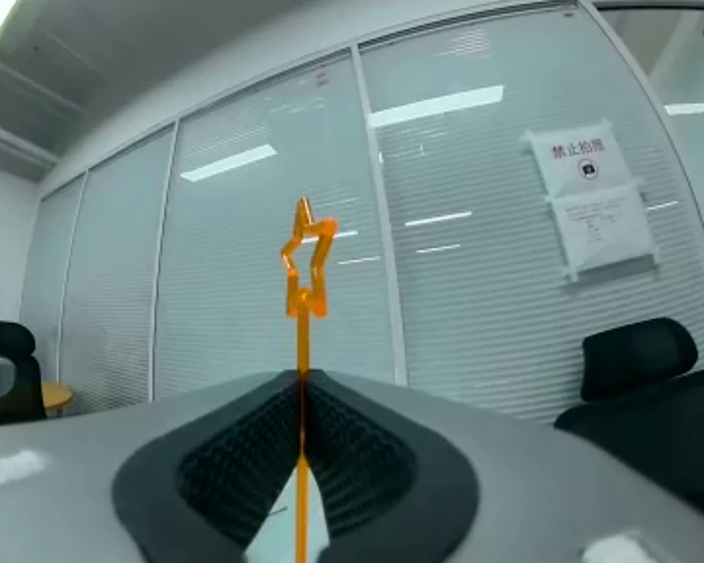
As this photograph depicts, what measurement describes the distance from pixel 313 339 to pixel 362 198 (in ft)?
1.75

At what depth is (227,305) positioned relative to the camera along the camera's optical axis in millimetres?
1155

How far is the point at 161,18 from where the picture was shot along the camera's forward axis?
1.56 meters

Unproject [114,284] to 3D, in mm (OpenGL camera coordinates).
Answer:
(-1377, -71, -1410)

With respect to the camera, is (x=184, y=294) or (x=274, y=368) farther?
(x=184, y=294)

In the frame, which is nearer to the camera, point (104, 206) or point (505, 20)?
point (505, 20)

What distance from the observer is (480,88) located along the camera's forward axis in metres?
0.97

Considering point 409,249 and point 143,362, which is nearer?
point 409,249

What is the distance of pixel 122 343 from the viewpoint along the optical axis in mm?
1334

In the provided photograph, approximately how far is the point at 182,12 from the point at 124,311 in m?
2.46

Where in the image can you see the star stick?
[304, 313]

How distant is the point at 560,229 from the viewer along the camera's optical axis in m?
0.86

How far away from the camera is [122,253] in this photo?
1.42 meters

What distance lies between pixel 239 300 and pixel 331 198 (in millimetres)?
550

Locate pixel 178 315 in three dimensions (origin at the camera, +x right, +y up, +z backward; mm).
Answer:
(-784, -182, -1226)

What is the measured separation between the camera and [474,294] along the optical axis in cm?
92.1

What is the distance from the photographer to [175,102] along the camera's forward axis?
1.46 metres

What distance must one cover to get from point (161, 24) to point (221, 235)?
2.29 metres
